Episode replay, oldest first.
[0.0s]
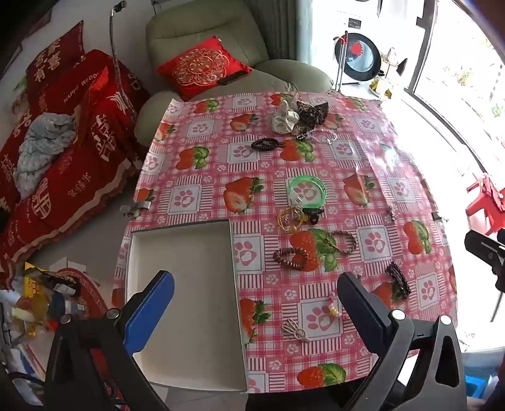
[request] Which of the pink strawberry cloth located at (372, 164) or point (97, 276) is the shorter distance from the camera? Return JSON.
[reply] {"answer": "pink strawberry cloth located at (372, 164)"}
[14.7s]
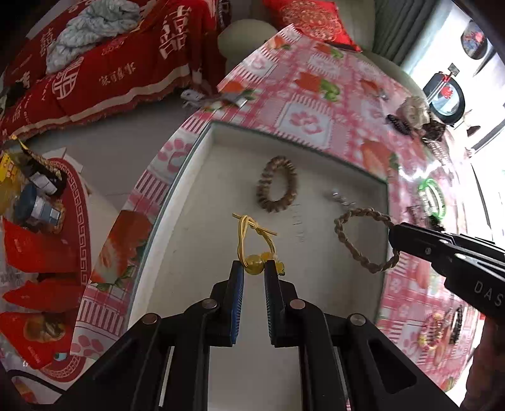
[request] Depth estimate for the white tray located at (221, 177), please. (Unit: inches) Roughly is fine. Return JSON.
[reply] {"answer_in": 8}
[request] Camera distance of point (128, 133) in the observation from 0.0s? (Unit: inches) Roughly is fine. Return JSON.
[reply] {"answer_in": 31}
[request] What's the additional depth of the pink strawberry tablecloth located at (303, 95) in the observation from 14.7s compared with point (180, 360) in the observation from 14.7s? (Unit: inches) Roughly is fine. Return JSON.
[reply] {"answer_in": 9}
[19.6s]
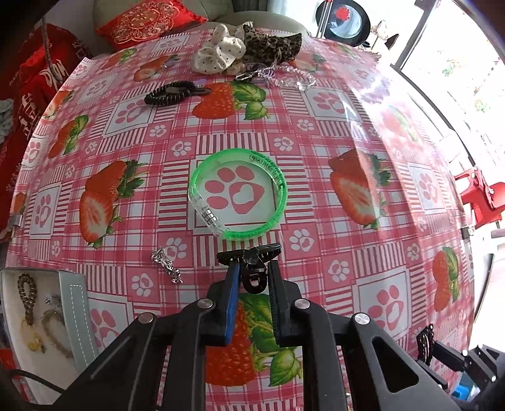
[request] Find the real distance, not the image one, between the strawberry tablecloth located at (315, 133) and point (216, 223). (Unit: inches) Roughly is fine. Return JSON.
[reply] {"answer_in": 6}
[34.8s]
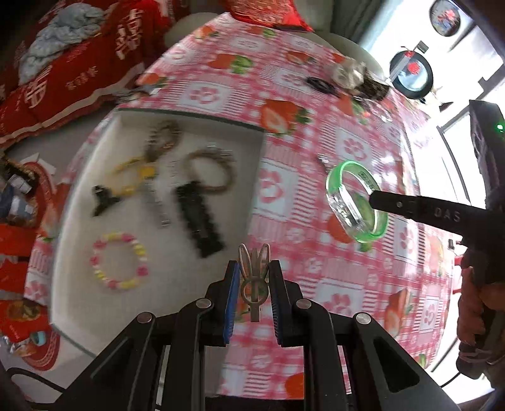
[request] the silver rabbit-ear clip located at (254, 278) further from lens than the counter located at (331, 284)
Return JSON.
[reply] {"answer": false}
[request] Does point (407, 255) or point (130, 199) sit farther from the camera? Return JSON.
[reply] {"answer": "point (407, 255)"}
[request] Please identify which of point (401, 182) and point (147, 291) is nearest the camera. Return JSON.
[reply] {"answer": "point (147, 291)"}
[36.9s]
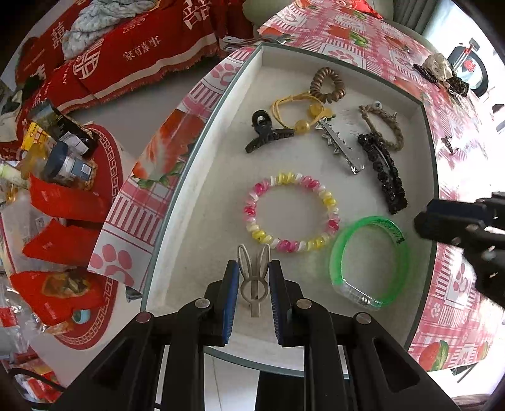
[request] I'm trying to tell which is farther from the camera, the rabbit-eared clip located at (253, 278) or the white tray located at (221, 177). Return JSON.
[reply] {"answer": "white tray"}
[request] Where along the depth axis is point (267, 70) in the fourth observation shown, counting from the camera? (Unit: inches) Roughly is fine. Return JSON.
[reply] {"answer_in": 12}
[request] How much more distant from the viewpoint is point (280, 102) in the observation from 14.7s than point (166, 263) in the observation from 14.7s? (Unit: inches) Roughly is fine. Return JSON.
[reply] {"answer_in": 4}
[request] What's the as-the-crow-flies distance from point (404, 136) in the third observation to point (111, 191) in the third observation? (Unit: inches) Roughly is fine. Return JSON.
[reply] {"answer_in": 15}
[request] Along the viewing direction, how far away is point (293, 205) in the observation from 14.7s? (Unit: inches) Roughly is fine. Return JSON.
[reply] {"answer_in": 8}
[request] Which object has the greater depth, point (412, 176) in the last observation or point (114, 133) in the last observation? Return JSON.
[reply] {"answer": "point (114, 133) in the last observation"}
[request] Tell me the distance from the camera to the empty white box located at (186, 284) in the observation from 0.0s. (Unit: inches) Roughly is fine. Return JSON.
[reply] {"answer_in": 12}
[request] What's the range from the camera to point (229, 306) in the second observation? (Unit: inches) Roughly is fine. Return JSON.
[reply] {"answer_in": 3}
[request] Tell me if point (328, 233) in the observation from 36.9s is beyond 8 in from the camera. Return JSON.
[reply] {"answer": false}
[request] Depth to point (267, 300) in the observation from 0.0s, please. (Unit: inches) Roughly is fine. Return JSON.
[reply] {"answer_in": 12}
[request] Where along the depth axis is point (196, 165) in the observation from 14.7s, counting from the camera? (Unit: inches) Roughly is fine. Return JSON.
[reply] {"answer_in": 7}
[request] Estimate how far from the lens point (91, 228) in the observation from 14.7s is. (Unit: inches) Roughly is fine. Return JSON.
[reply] {"answer_in": 14}
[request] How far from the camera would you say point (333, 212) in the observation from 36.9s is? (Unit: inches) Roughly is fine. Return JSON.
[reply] {"answer_in": 6}
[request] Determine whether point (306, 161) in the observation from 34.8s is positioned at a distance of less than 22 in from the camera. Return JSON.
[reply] {"answer": true}
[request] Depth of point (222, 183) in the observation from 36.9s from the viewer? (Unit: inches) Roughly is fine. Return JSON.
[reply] {"answer_in": 6}
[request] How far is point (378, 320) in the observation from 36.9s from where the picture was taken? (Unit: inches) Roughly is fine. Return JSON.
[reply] {"answer_in": 5}
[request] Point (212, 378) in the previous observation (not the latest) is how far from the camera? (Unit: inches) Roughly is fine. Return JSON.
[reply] {"answer_in": 6}
